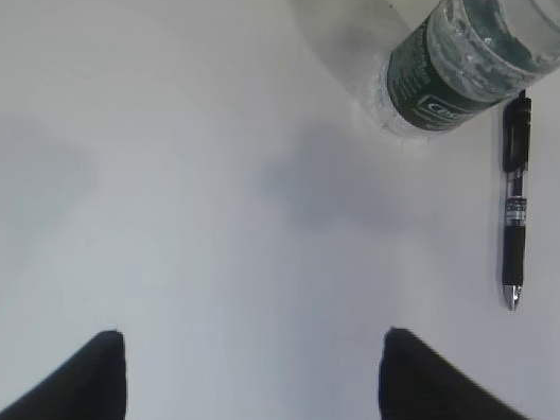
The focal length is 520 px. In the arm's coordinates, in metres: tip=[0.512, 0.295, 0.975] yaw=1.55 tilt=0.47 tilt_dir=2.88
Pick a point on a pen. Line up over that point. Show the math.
Pen: at (518, 111)
Where the gripper would land: (209, 311)
Error right in the picture: about 0.199 m
Error up in the picture: about 0.130 m
Picture right, in the arm's axes = (cos(yaw), sin(yaw)) = (cos(1.55), sin(1.55)) = (0.021, 1.000)
Picture up, in the arm's axes = (-sin(yaw), cos(yaw)) = (-1.000, 0.021)
Move = error right * picture right + error up * picture up = 0.199 * (0.021, 1.000) + 0.130 * (-1.000, 0.021) = (-0.126, 0.202) m
New position = tip + move = (0.512, 0.295) + (-0.126, 0.202) = (0.386, 0.497) m
Distance to move = sqrt((-0.126)^2 + 0.202^2) = 0.238 m
Lined up to begin with (within 0.02 m)? 0.238 >= 0.02, so no
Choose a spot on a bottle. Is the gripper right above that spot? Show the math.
Bottle: at (483, 46)
Where the gripper would land: (209, 311)
Error right in the picture: about 0.113 m
Error up in the picture: about 0.123 m
Picture right, in the arm's axes = (cos(yaw), sin(yaw)) = (cos(1.55), sin(1.55)) = (0.021, 1.000)
Picture up, in the arm's axes = (-sin(yaw), cos(yaw)) = (-1.000, 0.021)
Move = error right * picture right + error up * picture up = 0.113 * (0.021, 1.000) + 0.123 * (-1.000, 0.021) = (-0.121, 0.116) m
New position = tip + move = (0.512, 0.295) + (-0.121, 0.116) = (0.391, 0.411) m
Distance to move = sqrt((-0.121)^2 + 0.116^2) = 0.168 m
Lined up (within 0.02 m)? 0.168 >= 0.02, so no
